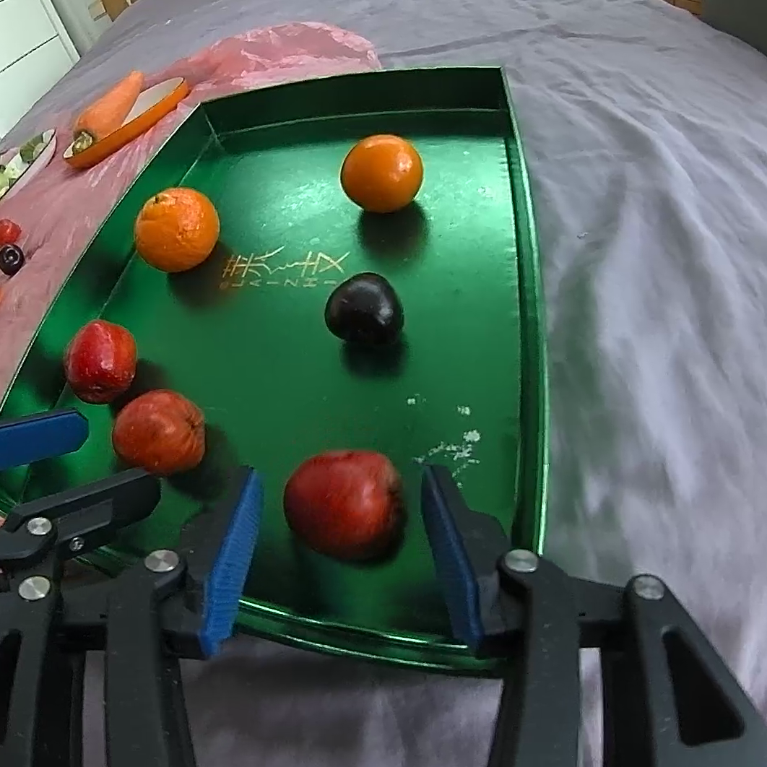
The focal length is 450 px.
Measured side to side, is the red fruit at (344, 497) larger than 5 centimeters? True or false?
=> false
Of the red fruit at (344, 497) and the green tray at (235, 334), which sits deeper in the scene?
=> the green tray
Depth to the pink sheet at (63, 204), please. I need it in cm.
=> 33.1 centimeters, roughly.
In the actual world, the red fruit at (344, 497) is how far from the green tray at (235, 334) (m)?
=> Somewhere around 0.098 meters.
